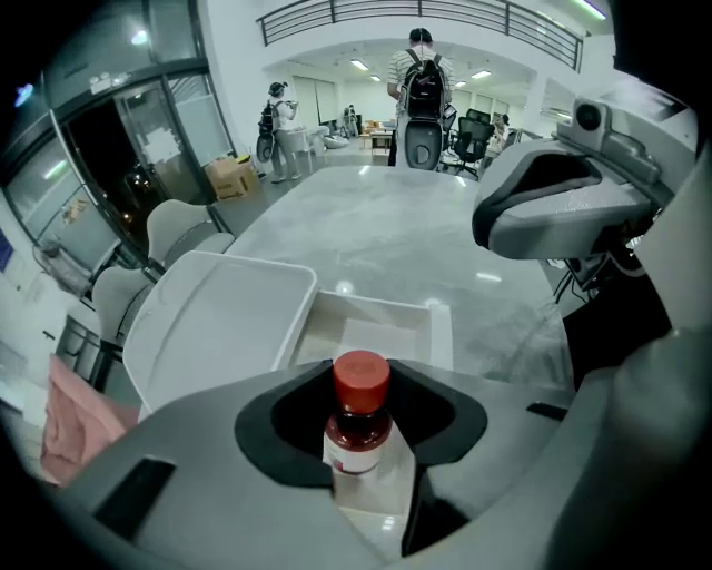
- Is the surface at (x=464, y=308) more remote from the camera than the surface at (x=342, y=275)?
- nope
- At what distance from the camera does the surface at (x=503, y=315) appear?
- It's roughly 19.8 cm from the lens.
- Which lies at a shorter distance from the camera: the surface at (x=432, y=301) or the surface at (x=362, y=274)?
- The surface at (x=432, y=301), by the look of it.
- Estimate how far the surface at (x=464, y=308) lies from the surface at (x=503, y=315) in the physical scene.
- Best guess: 6.5 cm.
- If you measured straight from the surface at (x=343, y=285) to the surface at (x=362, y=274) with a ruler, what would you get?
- Looks like 3.6 cm.
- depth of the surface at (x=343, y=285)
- Roughly 25.7 cm.
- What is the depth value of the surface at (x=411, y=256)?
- 28.6 cm.
